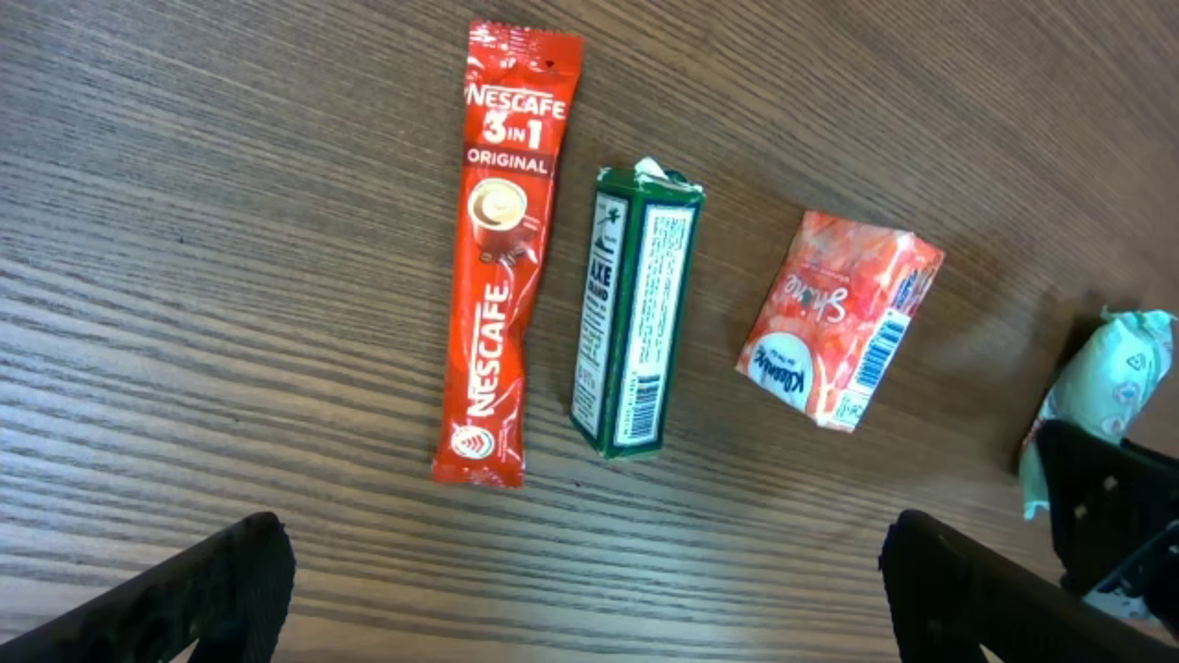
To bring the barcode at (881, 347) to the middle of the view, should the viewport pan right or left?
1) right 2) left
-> 1)
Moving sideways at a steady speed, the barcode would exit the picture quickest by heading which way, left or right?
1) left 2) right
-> 2)
